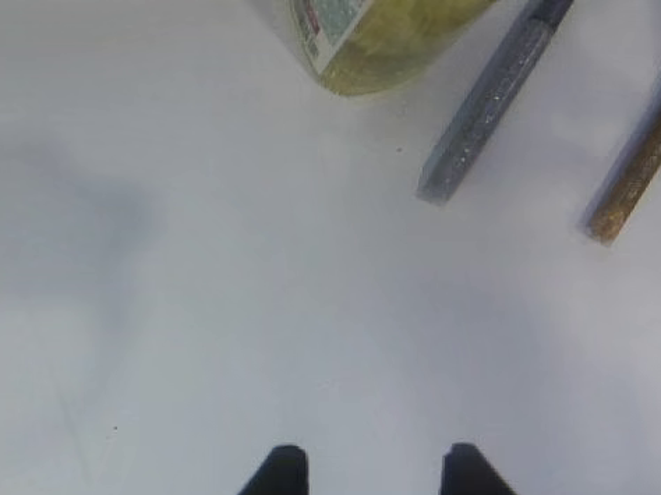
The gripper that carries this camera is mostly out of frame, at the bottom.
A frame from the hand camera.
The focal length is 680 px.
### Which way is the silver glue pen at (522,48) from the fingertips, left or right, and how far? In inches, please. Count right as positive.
+2.7

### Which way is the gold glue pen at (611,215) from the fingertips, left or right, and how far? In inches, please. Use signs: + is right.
+4.6

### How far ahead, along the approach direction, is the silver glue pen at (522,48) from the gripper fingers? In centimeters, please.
24.3

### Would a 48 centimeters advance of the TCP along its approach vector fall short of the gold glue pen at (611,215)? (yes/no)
no

